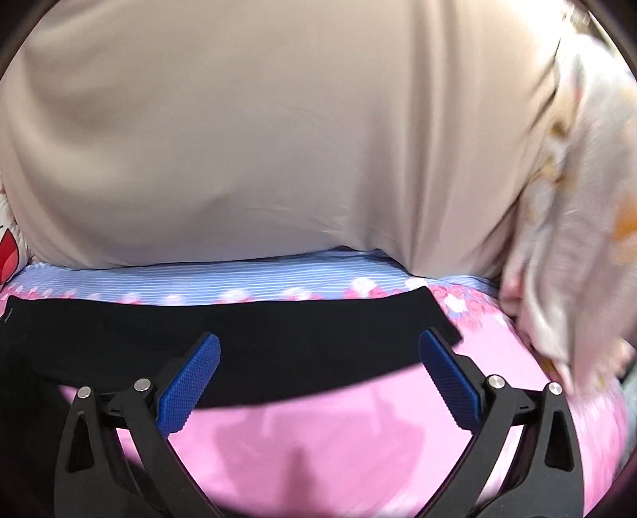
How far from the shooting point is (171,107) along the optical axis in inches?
8.18

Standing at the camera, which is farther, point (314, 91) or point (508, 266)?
point (508, 266)

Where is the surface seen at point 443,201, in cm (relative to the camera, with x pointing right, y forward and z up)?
(17.6, 32.2, 8.9)

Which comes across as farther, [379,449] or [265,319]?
[265,319]

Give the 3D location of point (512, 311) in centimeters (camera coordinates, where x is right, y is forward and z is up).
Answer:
(30.0, 30.1, -7.6)

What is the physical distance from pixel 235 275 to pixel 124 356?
0.698 ft

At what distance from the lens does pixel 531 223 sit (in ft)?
0.888

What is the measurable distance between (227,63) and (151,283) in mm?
343

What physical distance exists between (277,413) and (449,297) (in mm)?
297

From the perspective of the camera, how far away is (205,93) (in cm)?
21.0

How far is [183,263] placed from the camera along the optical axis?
0.390m

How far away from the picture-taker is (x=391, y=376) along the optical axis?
234mm

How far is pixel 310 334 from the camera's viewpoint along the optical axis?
10.79 inches

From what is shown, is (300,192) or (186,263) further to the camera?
(186,263)

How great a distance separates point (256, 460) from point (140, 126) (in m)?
0.372

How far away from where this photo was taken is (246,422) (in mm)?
179

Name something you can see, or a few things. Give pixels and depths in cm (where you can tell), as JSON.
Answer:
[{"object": "pants", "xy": [239, 335], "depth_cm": 26.5}, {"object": "large beige cloth mass", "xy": [258, 140], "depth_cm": 25.7}, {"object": "sheet", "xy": [199, 279], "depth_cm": 35.8}, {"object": "pale floral cloth", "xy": [577, 239]}]

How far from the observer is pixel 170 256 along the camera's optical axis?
364mm
